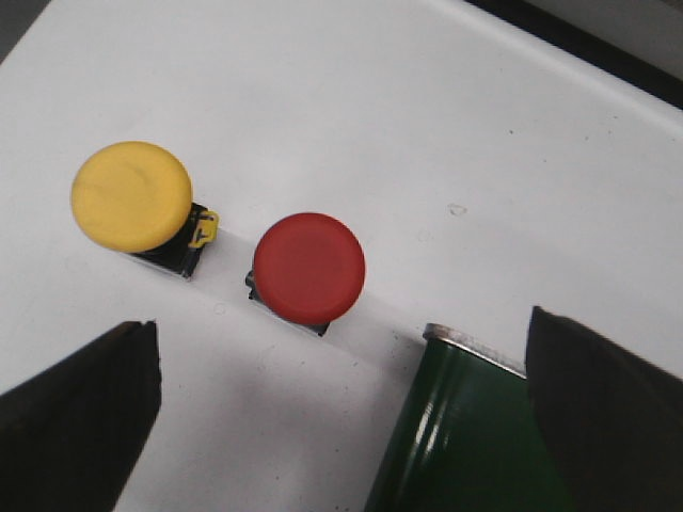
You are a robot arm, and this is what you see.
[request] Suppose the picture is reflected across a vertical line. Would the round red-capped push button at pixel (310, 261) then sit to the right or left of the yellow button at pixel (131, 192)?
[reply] left
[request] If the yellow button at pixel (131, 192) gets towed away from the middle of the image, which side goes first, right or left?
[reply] left
